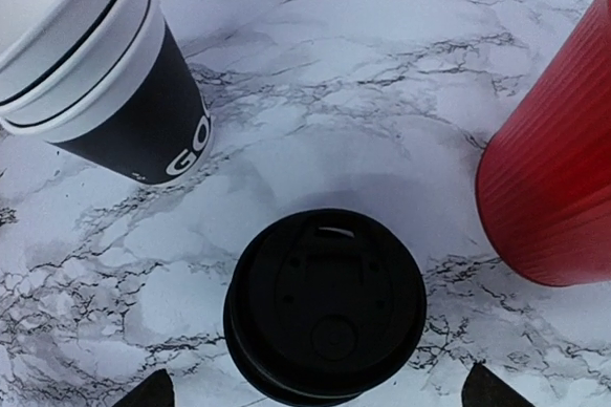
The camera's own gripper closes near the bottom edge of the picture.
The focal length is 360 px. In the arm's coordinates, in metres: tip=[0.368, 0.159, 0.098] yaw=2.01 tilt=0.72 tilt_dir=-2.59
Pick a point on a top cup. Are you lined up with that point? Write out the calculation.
Top cup: at (45, 6)
Going straight down, the gripper lands at: (329, 370)
Gap right in the image: about -0.070 m
Gap up in the image: about 0.100 m
Image right, in the arm's axes = (cos(yaw), sin(yaw)) = (cos(2.01), sin(2.01)) = (-0.425, 0.905)
Image up, in the arm's axes = (-sin(yaw), cos(yaw)) = (-0.905, -0.425)
Move = gap right * image right + gap up * image up = -0.070 * (-0.425, 0.905) + 0.100 * (-0.905, -0.425) = (-0.061, -0.106) m
New position = tip + move = (0.368, 0.159) + (-0.061, -0.106) = (0.307, 0.053) m
Length of the move = sqrt((-0.061)^2 + (-0.106)^2) = 0.122 m
Lined up (within 0.02 m)? 0.122 >= 0.02, so no
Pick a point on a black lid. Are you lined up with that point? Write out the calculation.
Black lid: at (325, 311)
Going straight down, the gripper lands at: (329, 370)
Gap right in the image: about -0.001 m
Gap up in the image: about 0.024 m
Image right, in the arm's axes = (cos(yaw), sin(yaw)) = (cos(2.01), sin(2.01)) = (-0.425, 0.905)
Image up, in the arm's axes = (-sin(yaw), cos(yaw)) = (-0.905, -0.425)
Move = gap right * image right + gap up * image up = -0.001 * (-0.425, 0.905) + 0.024 * (-0.905, -0.425) = (-0.021, -0.011) m
New position = tip + move = (0.368, 0.159) + (-0.021, -0.011) = (0.347, 0.148) m
Length of the move = sqrt((-0.021)^2 + (-0.011)^2) = 0.024 m
Lined up (within 0.02 m)? 0.024 >= 0.02, so no
